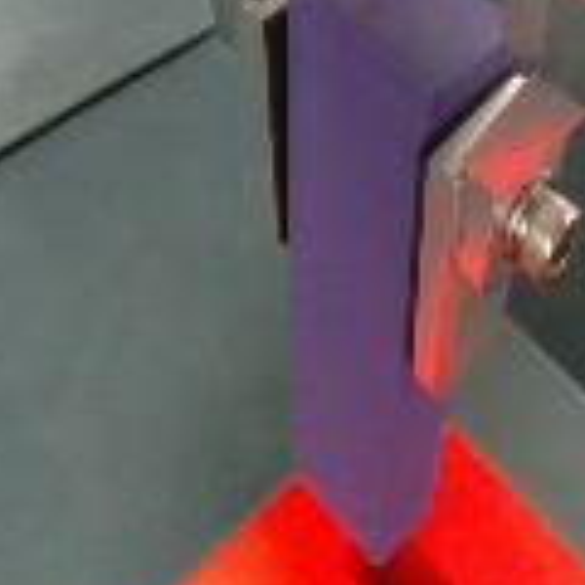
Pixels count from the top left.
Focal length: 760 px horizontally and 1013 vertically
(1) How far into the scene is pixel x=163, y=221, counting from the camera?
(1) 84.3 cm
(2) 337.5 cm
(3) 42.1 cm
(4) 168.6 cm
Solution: (3)
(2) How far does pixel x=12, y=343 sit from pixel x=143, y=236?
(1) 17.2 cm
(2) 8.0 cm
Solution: (2)
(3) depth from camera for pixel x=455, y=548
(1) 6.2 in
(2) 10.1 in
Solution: (2)
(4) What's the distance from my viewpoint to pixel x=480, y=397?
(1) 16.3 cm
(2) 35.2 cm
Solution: (2)
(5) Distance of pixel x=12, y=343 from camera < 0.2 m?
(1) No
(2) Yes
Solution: (1)
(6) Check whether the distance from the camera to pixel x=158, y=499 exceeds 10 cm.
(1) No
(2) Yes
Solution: (2)
